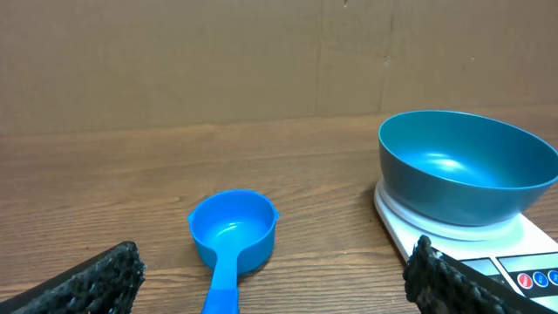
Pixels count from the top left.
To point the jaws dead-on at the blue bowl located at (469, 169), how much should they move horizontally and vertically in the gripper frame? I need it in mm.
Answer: right 240mm, then down 98mm
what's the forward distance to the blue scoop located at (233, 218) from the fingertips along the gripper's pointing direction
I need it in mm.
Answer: about 195mm
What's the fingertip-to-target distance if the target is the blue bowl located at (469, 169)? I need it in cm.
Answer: about 35.5cm
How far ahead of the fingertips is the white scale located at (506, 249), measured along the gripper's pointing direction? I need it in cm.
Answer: about 14.0cm
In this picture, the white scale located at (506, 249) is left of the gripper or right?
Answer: right
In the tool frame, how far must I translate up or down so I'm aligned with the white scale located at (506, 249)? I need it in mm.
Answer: down 132mm
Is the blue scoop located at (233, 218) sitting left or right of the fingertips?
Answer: left
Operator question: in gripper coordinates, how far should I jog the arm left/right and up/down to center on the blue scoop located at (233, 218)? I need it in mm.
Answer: left 54mm, then down 137mm
